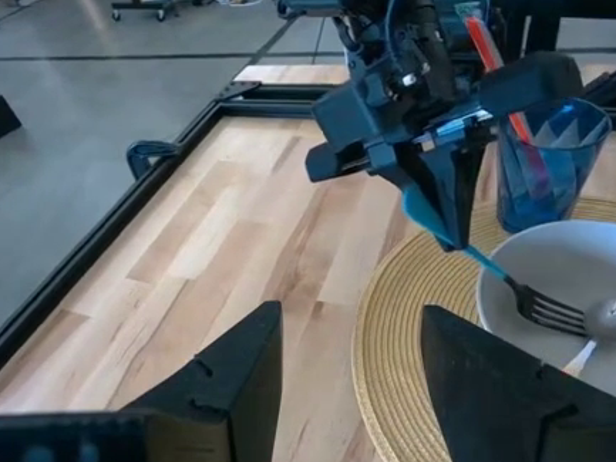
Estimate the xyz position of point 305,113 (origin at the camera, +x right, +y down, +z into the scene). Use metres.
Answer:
(-0.004, -0.177, 0.695)

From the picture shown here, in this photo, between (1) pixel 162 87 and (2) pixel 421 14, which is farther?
(1) pixel 162 87

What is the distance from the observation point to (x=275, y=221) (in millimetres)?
534

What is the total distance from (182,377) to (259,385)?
14mm

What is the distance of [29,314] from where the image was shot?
466mm

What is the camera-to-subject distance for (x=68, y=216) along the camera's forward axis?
6.927 feet

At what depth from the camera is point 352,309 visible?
1.388 feet

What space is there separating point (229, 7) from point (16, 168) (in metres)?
2.350

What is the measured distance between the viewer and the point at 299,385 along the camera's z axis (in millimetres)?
373

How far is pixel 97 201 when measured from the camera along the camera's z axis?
85.13 inches

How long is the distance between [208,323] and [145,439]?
0.416m

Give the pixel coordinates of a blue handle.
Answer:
[418, 208]

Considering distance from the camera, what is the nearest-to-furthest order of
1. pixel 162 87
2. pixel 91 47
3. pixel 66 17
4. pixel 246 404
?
pixel 246 404 → pixel 162 87 → pixel 91 47 → pixel 66 17

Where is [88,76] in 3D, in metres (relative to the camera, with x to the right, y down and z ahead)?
(-1.558, -1.102, 3.307)

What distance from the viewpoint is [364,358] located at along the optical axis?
0.378 metres

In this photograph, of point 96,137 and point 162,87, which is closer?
point 96,137

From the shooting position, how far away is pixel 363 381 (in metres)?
0.363
